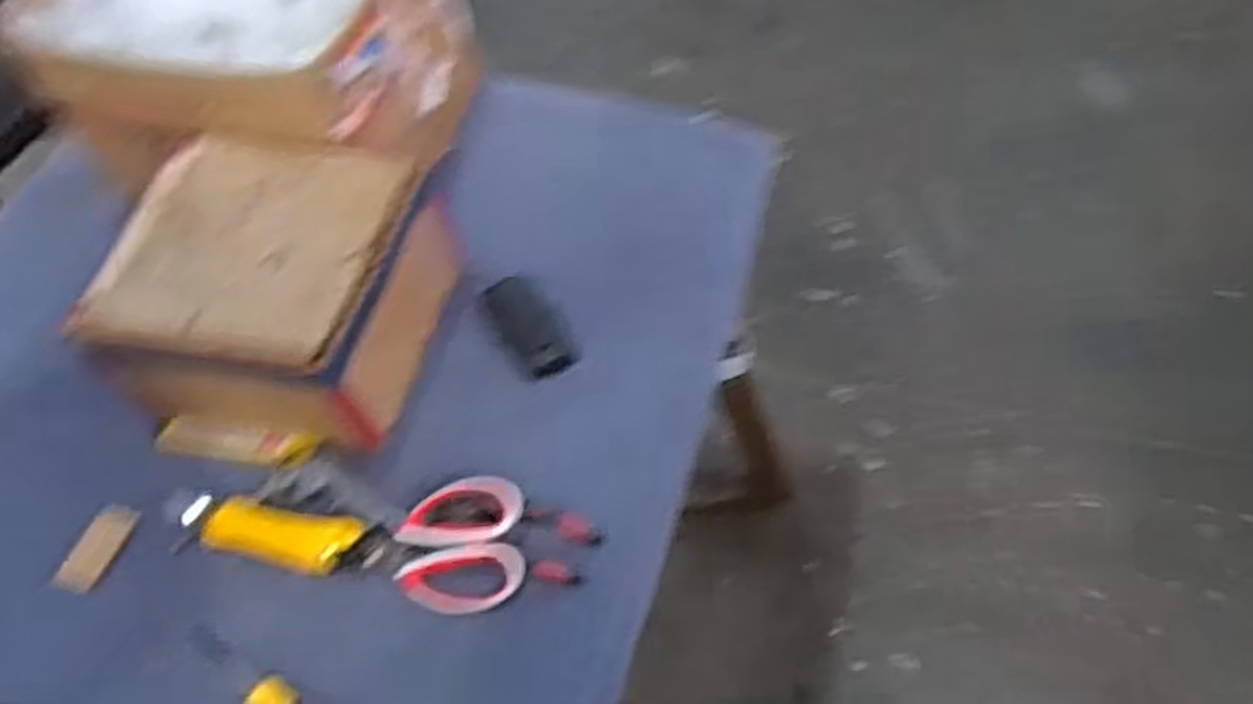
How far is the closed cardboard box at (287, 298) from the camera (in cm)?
82.4
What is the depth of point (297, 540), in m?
0.755
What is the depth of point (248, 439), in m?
0.803
